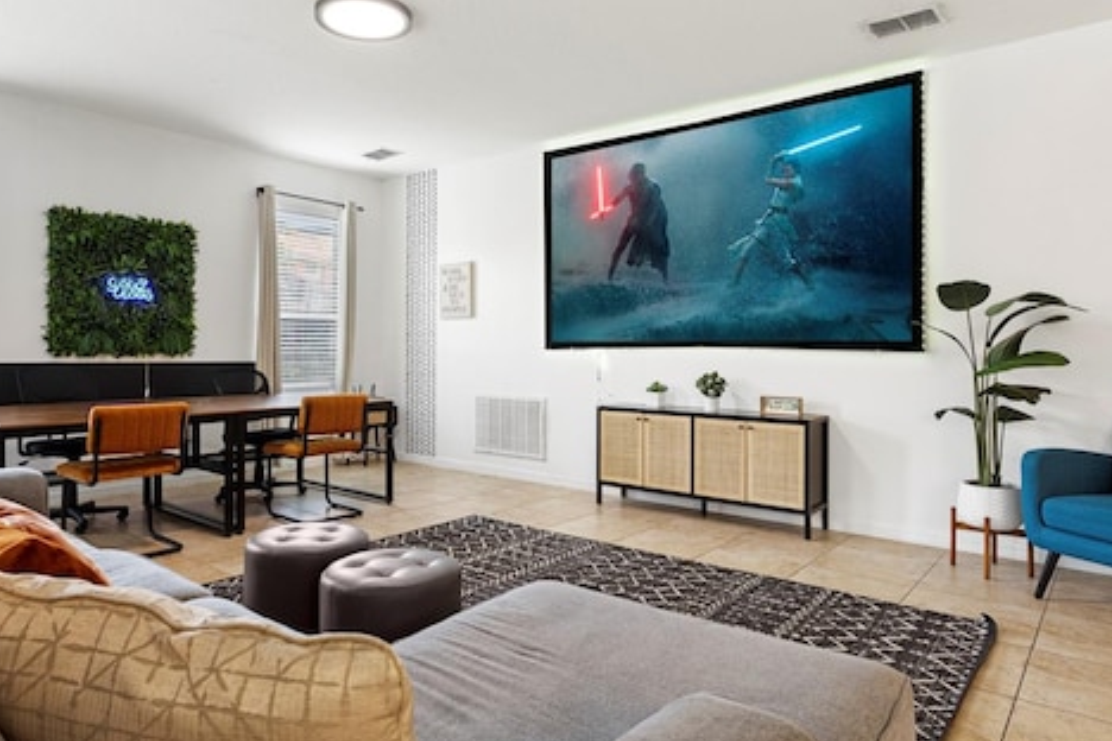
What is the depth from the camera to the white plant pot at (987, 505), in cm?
373.6
